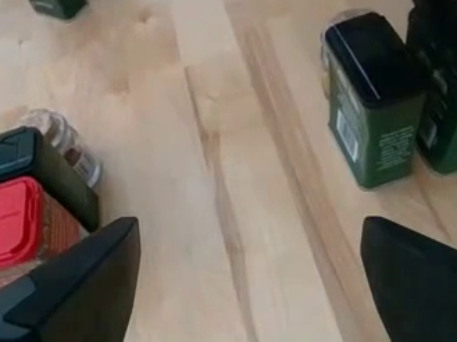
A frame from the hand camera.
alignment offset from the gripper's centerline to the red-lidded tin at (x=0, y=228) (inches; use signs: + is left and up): 4.3, -1.9
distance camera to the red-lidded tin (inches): 8.5
